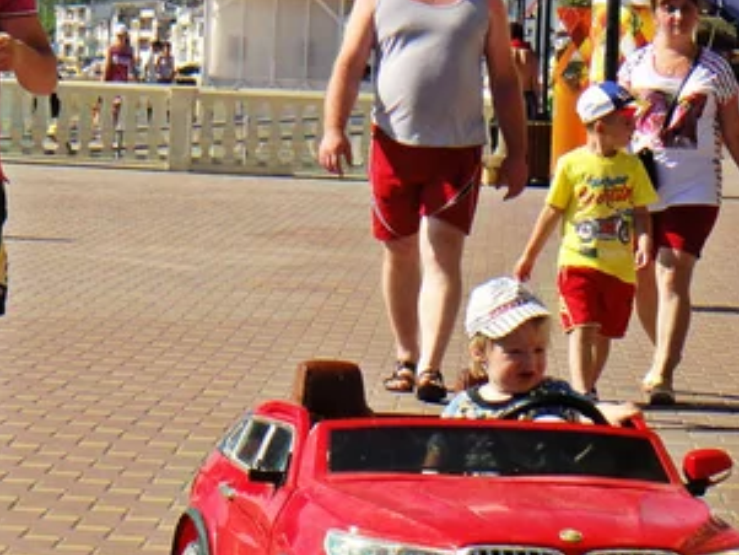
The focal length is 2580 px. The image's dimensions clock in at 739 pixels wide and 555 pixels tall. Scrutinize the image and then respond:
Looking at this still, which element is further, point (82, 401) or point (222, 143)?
point (222, 143)

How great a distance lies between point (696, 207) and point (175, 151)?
70.4 ft

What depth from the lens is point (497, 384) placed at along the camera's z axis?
6.78 m

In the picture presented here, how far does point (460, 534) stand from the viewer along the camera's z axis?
5.43m

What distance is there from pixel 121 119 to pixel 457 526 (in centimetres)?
2811

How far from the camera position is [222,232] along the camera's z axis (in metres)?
21.7

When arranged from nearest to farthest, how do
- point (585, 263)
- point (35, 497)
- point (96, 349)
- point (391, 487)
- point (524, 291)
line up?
point (391, 487) < point (524, 291) < point (35, 497) < point (585, 263) < point (96, 349)

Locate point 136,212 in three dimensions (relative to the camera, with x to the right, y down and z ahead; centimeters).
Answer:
(-217, -61, 2395)

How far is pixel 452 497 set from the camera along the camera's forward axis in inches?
225

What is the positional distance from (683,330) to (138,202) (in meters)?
14.3

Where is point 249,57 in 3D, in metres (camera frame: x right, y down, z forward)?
(-3.28, -6.00, 70.45)

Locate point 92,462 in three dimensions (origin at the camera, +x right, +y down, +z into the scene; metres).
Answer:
(-1.04, 0.69, 9.61)

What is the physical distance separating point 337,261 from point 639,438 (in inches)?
506

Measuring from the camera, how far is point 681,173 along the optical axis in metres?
11.8

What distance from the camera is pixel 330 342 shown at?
13.7 metres

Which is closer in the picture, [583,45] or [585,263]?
[585,263]

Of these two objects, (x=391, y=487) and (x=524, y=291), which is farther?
(x=524, y=291)

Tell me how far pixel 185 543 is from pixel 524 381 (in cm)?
100

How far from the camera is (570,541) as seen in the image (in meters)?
5.41

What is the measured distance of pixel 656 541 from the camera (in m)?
5.50

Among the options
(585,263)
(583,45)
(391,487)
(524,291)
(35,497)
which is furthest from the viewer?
(583,45)

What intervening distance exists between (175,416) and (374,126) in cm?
151

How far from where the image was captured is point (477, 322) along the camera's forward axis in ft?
22.4
